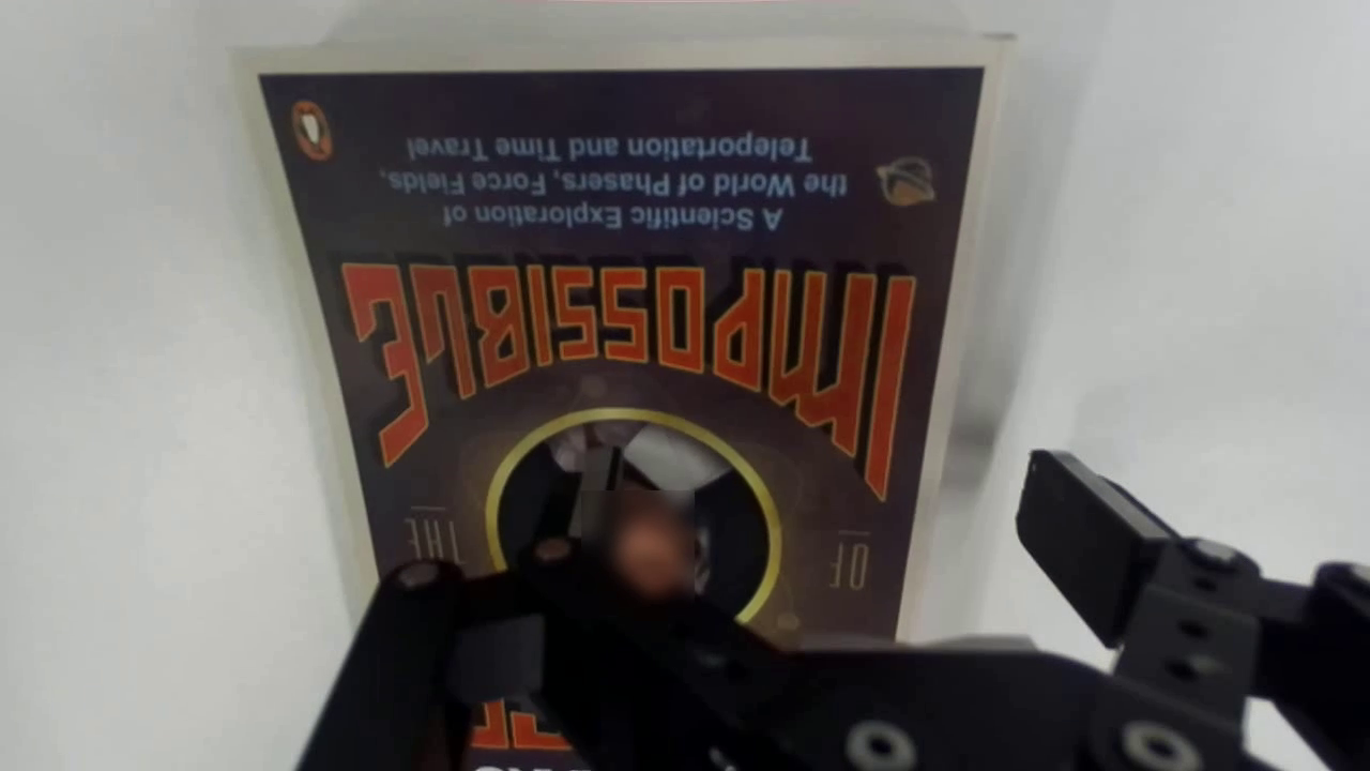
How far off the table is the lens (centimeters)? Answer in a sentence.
The camera is at 14.1 cm.
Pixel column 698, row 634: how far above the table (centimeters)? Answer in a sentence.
Its height is 7.2 cm.
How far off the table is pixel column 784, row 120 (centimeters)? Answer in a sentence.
Its height is 0.0 cm.
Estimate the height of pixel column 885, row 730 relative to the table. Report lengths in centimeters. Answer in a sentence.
It's 8.9 cm up.
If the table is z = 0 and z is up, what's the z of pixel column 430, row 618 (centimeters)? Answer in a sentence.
It's 6.9 cm up.
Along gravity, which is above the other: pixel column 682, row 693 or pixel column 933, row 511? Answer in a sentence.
Pixel column 682, row 693 is higher.
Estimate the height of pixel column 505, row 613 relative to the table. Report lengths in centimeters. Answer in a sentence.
It's 6.1 cm up.
